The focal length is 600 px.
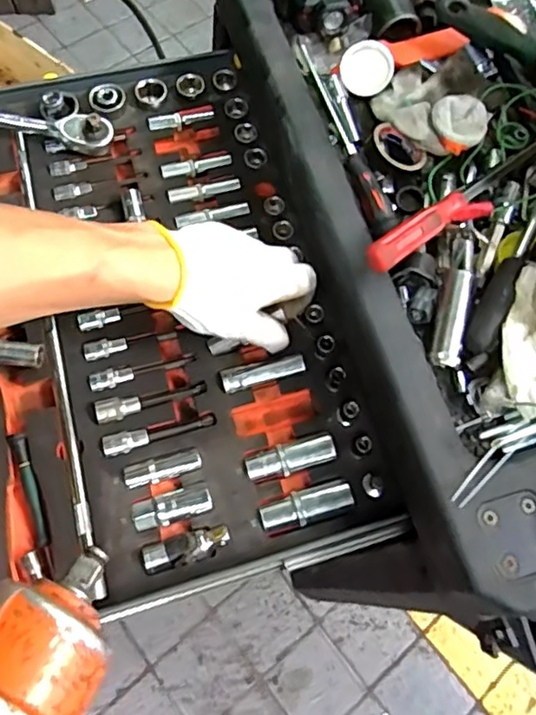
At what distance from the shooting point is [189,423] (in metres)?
0.543

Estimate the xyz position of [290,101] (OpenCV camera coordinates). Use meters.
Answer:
(0.021, -0.242, 0.549)

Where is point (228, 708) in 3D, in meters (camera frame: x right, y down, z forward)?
(-0.078, 0.667, 1.233)

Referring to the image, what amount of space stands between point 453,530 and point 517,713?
1087mm

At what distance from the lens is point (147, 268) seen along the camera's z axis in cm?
40.2

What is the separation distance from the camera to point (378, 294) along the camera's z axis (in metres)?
0.494

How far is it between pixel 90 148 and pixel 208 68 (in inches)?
6.72

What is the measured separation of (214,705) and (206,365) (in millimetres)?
941

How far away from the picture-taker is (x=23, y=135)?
607 millimetres

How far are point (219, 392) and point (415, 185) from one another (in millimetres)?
259

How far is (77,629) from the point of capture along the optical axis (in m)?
0.264

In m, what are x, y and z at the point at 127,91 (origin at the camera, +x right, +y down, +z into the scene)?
(-0.159, -0.300, 0.644)

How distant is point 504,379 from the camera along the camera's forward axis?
462 mm

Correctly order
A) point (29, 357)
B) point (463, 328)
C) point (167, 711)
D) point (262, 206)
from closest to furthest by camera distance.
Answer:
point (463, 328) → point (29, 357) → point (262, 206) → point (167, 711)

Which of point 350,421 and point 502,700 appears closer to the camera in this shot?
point 350,421

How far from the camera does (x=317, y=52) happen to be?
23.70 inches

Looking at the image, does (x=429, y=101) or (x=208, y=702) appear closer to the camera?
(x=429, y=101)

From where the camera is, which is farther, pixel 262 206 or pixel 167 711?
pixel 167 711

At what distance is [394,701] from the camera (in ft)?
4.154

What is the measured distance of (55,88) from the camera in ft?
2.028

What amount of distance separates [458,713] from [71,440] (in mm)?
1107

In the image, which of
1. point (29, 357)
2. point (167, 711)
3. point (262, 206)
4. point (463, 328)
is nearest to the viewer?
point (463, 328)

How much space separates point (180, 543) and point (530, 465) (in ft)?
0.894
